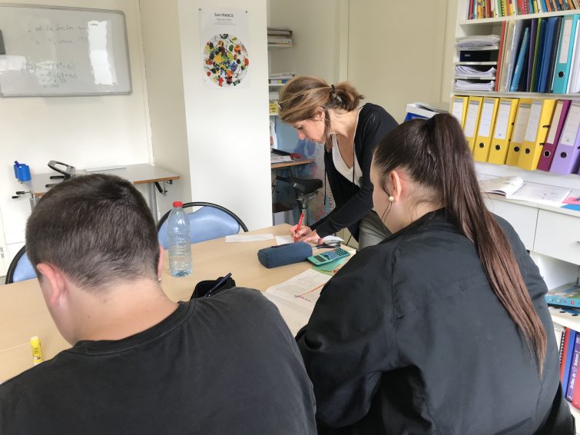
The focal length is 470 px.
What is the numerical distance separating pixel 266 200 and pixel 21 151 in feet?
5.90

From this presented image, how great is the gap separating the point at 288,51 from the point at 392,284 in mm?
4117

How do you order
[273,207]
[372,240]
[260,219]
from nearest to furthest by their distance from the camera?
[372,240], [260,219], [273,207]

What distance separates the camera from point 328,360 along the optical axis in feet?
3.32

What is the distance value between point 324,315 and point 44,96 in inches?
124

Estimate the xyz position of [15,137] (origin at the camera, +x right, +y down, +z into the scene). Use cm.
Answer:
(-194, -57, 335)

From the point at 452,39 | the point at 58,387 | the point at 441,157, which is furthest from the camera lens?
the point at 452,39

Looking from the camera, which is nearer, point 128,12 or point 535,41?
point 535,41

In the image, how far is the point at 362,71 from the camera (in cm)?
398

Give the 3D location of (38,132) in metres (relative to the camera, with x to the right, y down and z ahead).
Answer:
(-1.82, -0.62, 3.43)

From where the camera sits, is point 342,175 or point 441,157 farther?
point 342,175

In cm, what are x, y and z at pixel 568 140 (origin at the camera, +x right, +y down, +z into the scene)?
(137, -38, 232)

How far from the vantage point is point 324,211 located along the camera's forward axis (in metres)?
4.41

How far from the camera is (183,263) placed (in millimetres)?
1908

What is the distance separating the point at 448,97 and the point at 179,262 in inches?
84.5

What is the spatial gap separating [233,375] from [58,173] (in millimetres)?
3160

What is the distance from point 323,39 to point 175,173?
1.83m

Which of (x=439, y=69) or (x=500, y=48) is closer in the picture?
(x=500, y=48)

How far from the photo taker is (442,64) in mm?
3252

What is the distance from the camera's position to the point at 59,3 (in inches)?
130

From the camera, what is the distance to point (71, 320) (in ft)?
2.67

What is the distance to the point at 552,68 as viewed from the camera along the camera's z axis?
2.32m

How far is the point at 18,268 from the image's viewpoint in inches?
74.0
